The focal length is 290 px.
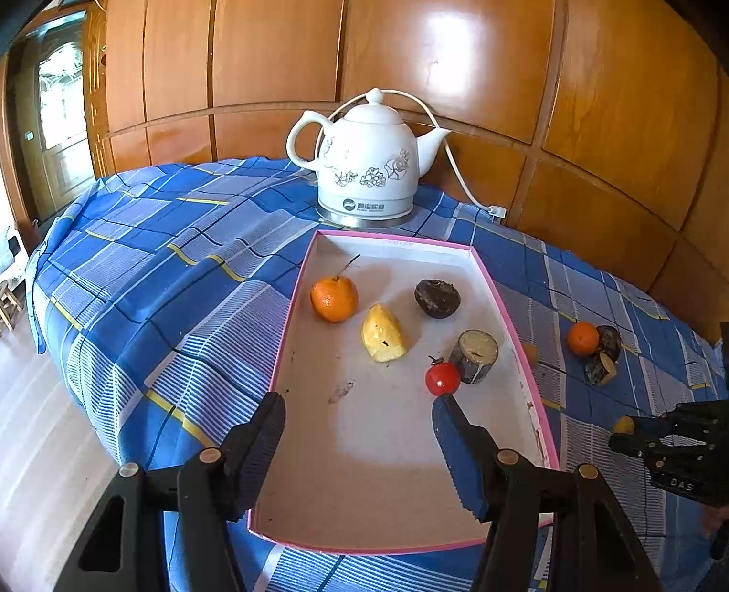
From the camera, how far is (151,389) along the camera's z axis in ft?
0.596

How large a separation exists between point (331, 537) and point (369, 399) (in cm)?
10.1

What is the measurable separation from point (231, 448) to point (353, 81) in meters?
0.611

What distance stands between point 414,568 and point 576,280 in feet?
1.514

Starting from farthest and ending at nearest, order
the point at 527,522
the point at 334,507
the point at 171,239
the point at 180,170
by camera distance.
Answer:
the point at 180,170 > the point at 171,239 > the point at 334,507 > the point at 527,522

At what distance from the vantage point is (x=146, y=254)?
1.083 ft

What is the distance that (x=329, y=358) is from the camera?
0.742 feet

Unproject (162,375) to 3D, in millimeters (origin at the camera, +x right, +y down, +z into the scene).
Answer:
(-167, 62, 193)

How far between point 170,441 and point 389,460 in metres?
0.155

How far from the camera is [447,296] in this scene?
26.6cm

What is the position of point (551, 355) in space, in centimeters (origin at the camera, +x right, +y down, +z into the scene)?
(19.7, 5.9, 26.0)

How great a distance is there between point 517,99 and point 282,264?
0.475m

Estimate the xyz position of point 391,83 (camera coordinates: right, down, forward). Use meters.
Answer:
(0.052, -0.401, 0.443)

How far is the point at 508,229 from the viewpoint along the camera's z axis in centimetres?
48.6

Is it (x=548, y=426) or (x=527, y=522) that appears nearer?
(x=527, y=522)

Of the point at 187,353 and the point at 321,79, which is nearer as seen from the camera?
the point at 187,353

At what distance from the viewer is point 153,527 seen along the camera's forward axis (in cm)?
4.3

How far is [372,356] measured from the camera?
0.740ft

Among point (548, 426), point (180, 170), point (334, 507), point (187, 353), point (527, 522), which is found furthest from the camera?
point (180, 170)

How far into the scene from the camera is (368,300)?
0.283m

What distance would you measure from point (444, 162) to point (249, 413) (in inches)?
20.50

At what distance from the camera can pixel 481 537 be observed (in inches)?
4.90

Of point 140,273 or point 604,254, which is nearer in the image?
point 140,273
